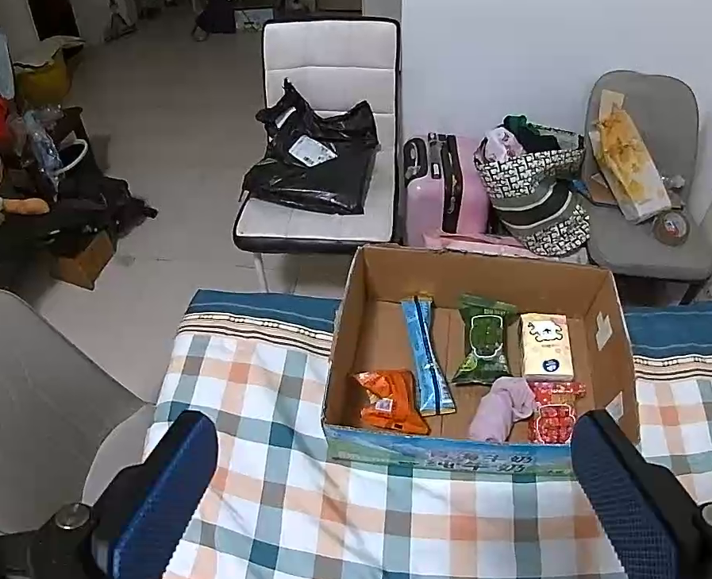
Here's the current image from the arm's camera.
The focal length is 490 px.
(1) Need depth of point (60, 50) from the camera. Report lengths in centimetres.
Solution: 280.5cm
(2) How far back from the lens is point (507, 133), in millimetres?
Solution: 1244mm
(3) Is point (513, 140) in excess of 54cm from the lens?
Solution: yep
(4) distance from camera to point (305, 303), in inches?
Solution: 26.6in
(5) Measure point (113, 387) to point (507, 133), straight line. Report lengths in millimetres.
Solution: 1142mm
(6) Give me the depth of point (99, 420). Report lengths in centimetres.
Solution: 80.7cm
